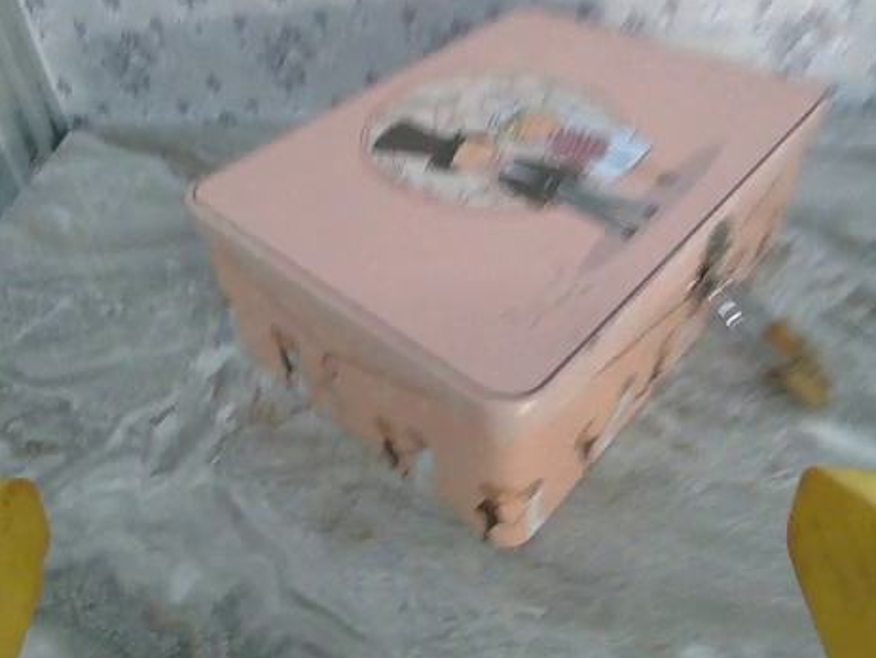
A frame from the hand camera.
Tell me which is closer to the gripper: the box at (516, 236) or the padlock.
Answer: The box.
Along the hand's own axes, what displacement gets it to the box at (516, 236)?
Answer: Right by 1.7 inches, down by 1.9 inches, forward by 7.0 inches.
